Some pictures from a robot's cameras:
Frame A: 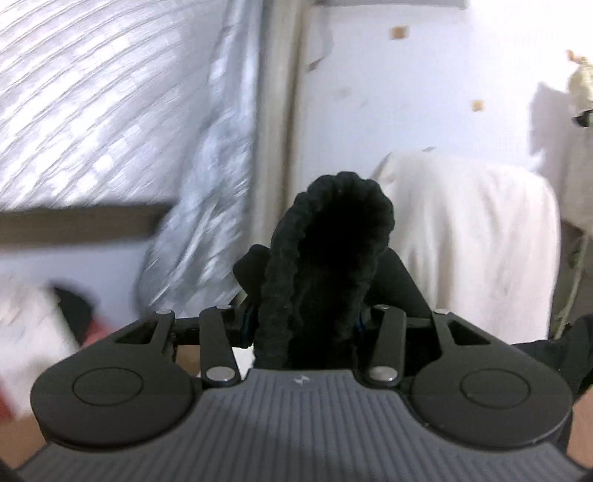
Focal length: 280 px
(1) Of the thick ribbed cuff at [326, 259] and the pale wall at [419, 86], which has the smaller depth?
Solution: Pretty sure it's the thick ribbed cuff.
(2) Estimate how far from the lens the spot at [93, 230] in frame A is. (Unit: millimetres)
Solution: Approximately 593 millimetres.
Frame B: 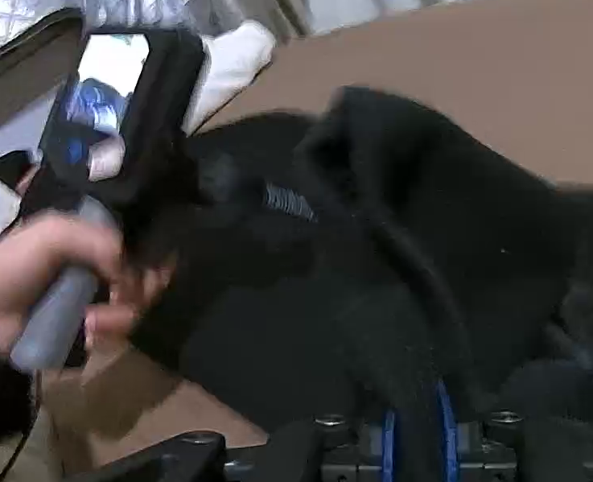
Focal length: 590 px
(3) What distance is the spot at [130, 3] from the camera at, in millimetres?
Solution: Around 1510 millimetres.
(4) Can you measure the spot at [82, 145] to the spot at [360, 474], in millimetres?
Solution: Around 254 millimetres.
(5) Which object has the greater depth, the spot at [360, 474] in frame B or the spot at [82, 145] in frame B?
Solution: The spot at [82, 145] in frame B, by depth.
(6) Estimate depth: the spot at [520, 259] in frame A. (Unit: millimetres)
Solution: The spot at [520, 259] in frame A sits about 685 millimetres away.
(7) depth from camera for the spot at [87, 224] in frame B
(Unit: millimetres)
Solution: 299 millimetres or so.
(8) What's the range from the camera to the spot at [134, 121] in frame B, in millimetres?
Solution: Roughly 290 millimetres from the viewpoint.
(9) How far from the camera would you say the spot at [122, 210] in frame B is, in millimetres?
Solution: 306 millimetres, roughly.
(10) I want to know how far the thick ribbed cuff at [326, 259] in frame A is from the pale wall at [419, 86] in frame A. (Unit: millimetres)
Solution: They're about 1262 millimetres apart.
